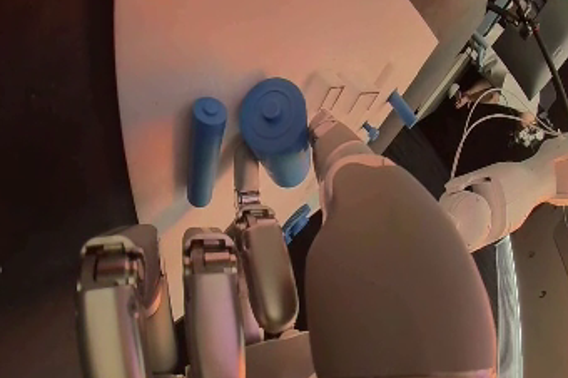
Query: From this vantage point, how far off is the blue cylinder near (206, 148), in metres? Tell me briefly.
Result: From where the picture was taken, the blue cylinder near (206, 148) is about 0.086 m away.
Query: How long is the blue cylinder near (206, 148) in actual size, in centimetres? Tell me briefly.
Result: Taking its longest dimension, the blue cylinder near (206, 148) measures about 4.7 cm.
